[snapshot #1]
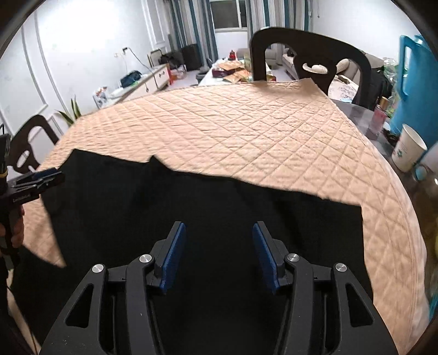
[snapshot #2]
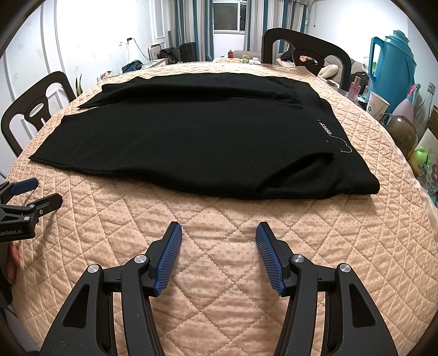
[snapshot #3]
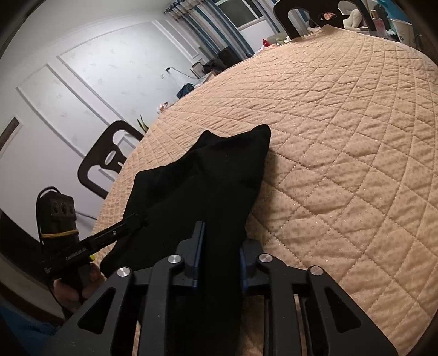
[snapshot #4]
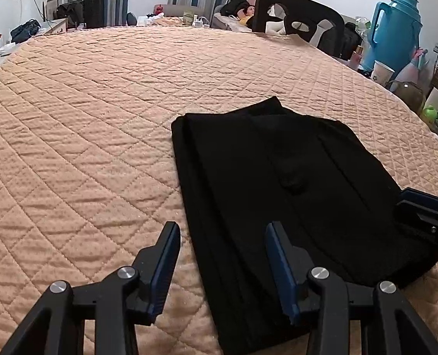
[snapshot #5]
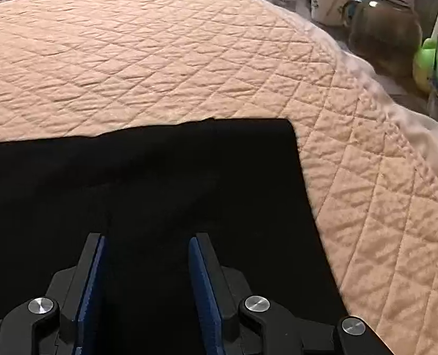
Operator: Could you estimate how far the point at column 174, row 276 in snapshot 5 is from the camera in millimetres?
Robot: It's roughly 145 mm from the lens.
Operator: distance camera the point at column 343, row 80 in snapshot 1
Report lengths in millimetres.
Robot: Maybe 1283 mm.
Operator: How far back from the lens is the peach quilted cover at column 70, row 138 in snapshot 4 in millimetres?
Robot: 195 mm, roughly.
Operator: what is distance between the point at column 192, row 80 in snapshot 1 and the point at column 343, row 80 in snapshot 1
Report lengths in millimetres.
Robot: Approximately 2480 mm.
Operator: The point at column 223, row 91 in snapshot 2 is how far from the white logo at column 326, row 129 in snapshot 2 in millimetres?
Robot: 173 mm or so.
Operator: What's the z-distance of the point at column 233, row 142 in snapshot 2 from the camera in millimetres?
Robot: Depth: 173 mm.
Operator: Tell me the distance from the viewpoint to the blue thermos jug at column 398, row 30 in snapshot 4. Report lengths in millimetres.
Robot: Somewhere near 488 mm.
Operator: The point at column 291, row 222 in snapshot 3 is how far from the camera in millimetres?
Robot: The depth is 113 mm.
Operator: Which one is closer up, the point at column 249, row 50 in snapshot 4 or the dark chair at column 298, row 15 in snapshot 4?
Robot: It's the point at column 249, row 50 in snapshot 4.
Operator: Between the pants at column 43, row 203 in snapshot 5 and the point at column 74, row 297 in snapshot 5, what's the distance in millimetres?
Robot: Best guess: 106 mm.
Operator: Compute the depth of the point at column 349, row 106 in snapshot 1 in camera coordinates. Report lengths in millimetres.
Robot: About 321 mm.
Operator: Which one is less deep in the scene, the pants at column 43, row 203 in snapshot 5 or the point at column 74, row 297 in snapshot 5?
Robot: The point at column 74, row 297 in snapshot 5 is closer.
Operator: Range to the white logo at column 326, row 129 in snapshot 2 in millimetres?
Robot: 197 mm or so.
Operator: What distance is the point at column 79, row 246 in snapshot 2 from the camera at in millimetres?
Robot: The depth is 110 mm.
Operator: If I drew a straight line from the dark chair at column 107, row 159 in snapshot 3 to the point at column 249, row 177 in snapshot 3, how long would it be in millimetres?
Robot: That's roughly 837 mm.
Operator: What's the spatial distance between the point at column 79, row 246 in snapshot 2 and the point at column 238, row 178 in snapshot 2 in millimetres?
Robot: About 161 mm apart.
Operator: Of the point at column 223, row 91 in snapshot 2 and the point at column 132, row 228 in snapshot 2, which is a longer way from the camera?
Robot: The point at column 223, row 91 in snapshot 2 lies farther out.
